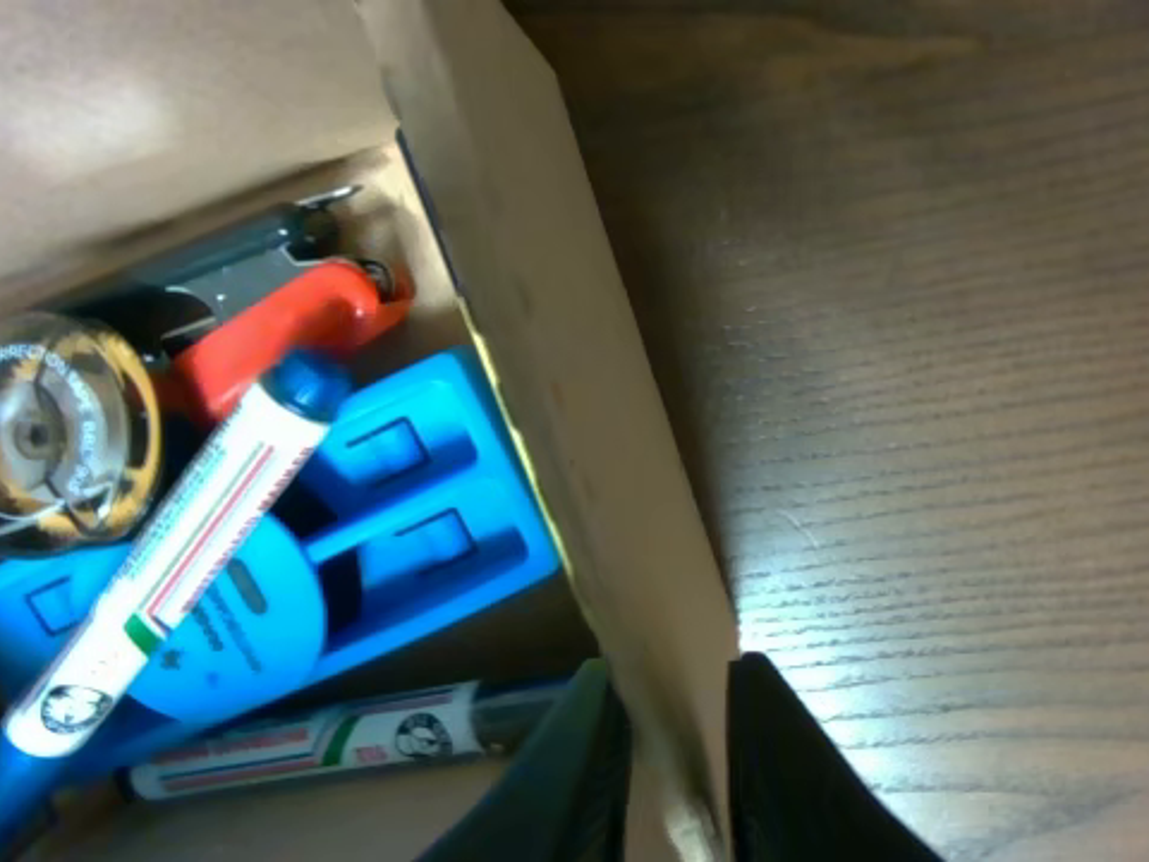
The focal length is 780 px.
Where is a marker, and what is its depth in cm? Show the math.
Location: (259, 446)
Edges: (103, 593), (164, 639)
Size in the image = √((164 − 103)² + (639 − 593)²) = 76 px
Actual size ≈ 1.3 cm
Distance from the camera = focal length × actual size / size in the image = 780 × 1.3 / 76 = 13.3 cm
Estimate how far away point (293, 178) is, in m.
0.155
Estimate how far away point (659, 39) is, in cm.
16.0
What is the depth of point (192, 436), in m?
0.146
